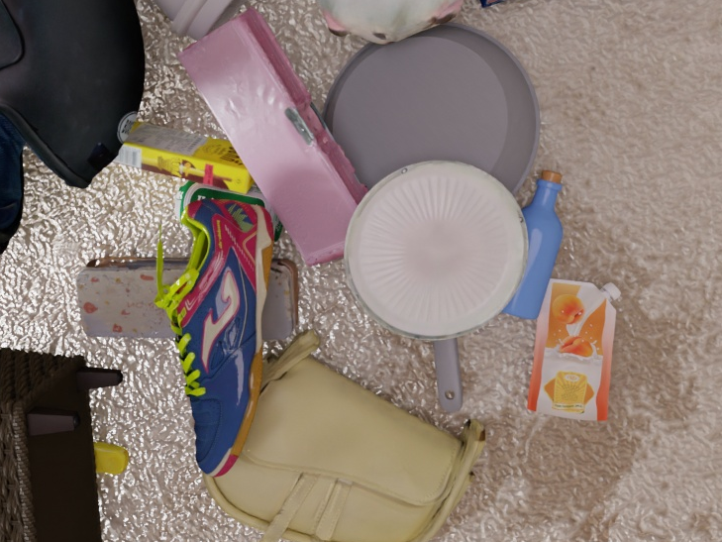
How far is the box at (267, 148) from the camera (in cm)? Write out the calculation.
Edge pixels: (210, 31), (343, 254)
Physical span ≈ 22.9 cm
Apparent span = √((343 − 210)² + (254 − 31)²) = 260 px
Focal length ≈ 910 px
Distance from the camera = focal length × physical span ÷ apparent span = 910 × 22.9 ÷ 260 = 80.2 cm
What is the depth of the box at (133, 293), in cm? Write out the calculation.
Edge pixels: (77, 298), (297, 300)
Physical span ≈ 21.6 cm
Apparent span = √((297 − 77)² + (300 − 298)²) = 220 px
Distance from the camera = focal length × physical span ÷ apparent span = 910 × 21.6 ÷ 220 = 89.3 cm
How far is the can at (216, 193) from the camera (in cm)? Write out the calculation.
Edge pixels: (178, 199), (282, 224)
Physical span ≈ 10.3 cm
Apparent span = √((282 − 178)² + (224 − 199)²) = 107 px
Distance from the camera = focal length × physical span ÷ apparent span = 910 × 10.3 ÷ 107 = 87.6 cm
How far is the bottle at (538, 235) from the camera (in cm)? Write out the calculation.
Edge pixels: (551, 171), (523, 318)
Physical span ≈ 13.4 cm
Apparent span = √((551 − 523)² + (318 − 171)²) = 150 px
Distance from the camera = focal length × physical span ÷ apparent span = 910 × 13.4 ÷ 150 = 81.3 cm
